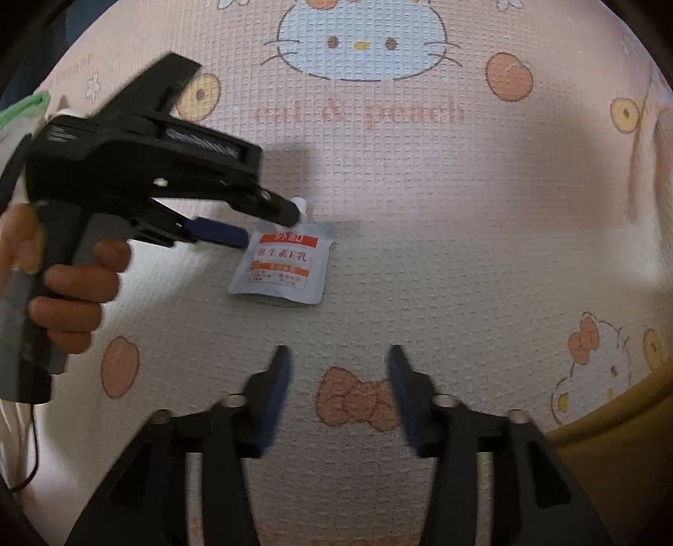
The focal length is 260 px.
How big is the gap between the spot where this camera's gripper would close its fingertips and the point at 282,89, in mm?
232

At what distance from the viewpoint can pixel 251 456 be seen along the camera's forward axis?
63 millimetres

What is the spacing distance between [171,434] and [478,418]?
95 mm

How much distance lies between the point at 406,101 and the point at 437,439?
0.247 m

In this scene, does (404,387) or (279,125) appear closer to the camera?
(404,387)

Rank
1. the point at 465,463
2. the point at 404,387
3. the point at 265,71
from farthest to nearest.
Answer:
the point at 265,71, the point at 404,387, the point at 465,463

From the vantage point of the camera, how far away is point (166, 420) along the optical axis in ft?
0.203

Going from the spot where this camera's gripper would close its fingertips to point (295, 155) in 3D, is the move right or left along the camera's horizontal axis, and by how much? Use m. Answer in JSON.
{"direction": "left", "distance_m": 0.039}

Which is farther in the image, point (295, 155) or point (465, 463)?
point (295, 155)

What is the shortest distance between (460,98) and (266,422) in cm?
27.8

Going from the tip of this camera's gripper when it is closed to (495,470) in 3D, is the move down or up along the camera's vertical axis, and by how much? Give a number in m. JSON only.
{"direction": "down", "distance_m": 0.021}

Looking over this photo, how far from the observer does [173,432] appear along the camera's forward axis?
57mm

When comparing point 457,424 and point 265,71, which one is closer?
point 457,424

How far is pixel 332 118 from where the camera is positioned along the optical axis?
0.663 feet

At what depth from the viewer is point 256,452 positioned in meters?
0.063

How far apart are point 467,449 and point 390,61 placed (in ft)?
0.888

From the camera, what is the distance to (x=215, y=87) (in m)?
0.196

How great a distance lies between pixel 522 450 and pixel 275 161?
0.264 meters

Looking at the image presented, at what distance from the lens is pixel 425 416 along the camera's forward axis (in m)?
0.068

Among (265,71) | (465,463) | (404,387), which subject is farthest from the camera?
(265,71)

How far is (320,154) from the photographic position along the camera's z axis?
0.219 m

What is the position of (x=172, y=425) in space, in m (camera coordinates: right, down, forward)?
(-0.052, 0.046, 0.060)

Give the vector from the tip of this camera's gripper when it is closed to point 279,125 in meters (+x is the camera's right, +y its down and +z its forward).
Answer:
(-0.055, -0.182, 0.080)

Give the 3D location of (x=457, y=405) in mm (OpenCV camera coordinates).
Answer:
(38, 40, 68)

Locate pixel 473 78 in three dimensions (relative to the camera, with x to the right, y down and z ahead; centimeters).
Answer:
(13.1, -19.0, 16.2)

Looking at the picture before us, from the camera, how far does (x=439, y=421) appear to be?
0.216 ft

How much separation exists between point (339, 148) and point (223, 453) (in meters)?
0.235
